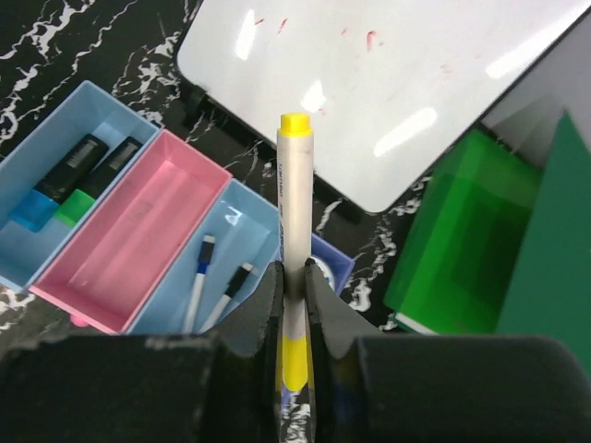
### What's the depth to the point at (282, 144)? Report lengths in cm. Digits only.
12.2

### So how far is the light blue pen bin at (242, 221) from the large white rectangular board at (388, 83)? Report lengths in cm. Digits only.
21.1

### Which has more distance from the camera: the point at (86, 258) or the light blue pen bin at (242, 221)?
light blue pen bin at (242, 221)

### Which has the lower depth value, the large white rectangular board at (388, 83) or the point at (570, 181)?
large white rectangular board at (388, 83)

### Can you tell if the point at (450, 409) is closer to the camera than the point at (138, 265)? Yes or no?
Yes.

